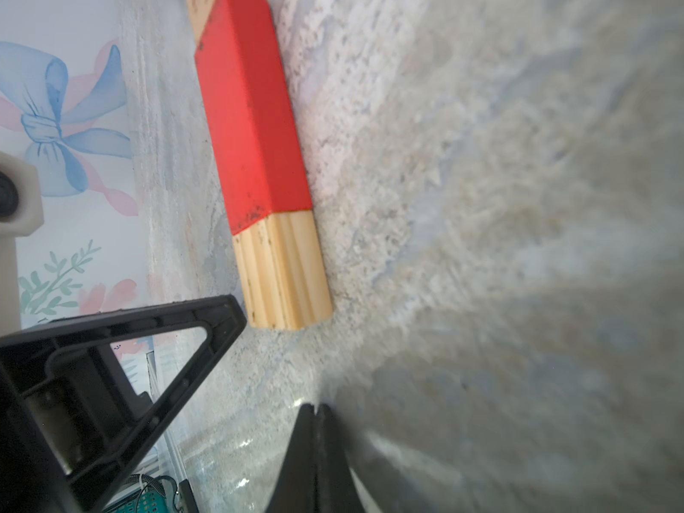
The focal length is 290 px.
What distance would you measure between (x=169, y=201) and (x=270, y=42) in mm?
165

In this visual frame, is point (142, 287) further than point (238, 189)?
Yes

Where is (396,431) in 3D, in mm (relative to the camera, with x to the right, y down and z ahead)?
(13, 41, 74)

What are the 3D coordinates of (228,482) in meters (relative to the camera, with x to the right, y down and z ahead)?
(-0.080, 0.147, 0.194)

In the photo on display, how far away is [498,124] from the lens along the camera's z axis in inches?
1.91

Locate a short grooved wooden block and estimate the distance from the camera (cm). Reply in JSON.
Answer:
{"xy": [283, 271], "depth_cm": 7.5}

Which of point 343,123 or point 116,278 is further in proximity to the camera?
point 116,278

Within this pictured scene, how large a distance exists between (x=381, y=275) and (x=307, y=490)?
0.153ft

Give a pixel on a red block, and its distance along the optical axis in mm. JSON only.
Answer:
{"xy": [252, 119], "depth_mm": 74}

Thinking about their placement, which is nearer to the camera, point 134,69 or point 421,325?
point 421,325

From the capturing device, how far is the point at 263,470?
0.466 ft

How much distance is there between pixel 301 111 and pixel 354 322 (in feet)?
0.188

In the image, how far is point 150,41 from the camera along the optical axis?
17.7 centimetres

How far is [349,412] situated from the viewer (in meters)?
0.086

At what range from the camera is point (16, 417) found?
8.0 cm

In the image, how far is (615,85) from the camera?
0.128 ft

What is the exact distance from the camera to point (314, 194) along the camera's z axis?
3.26 inches

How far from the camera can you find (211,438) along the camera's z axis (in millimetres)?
212

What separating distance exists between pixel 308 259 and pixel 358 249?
1.4cm
